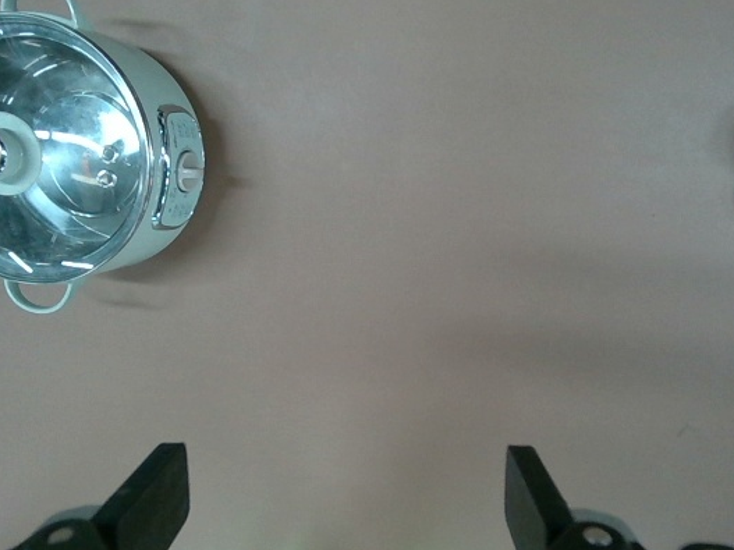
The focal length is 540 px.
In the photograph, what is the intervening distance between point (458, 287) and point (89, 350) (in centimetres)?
45.9

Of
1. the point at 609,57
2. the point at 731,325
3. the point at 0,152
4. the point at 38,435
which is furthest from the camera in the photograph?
the point at 38,435

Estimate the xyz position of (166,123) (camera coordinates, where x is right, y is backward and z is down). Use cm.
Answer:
(-18.6, -50.2, -14.1)

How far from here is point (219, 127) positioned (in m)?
0.604

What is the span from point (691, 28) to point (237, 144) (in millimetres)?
492

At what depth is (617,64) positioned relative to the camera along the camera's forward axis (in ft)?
1.802

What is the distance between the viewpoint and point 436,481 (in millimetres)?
662

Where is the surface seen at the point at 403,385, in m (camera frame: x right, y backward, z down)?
(0.043, -0.642, 0.131)

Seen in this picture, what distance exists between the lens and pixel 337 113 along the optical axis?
0.588 m

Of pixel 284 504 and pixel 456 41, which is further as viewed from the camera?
pixel 284 504

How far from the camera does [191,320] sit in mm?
654

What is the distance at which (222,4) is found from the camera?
578 millimetres

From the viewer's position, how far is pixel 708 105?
0.548 meters

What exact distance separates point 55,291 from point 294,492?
0.383 meters

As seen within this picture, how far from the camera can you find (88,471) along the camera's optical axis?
2.328 ft

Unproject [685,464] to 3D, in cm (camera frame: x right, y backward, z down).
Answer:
(37.7, -62.5, 22.4)

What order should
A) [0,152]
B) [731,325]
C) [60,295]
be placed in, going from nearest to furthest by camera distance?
[0,152], [731,325], [60,295]

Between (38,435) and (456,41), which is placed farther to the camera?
(38,435)

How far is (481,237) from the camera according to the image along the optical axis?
0.599 m

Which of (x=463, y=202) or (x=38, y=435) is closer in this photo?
(x=463, y=202)

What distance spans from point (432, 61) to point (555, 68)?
128 millimetres

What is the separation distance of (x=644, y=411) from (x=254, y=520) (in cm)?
50.1

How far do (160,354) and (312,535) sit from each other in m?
0.301
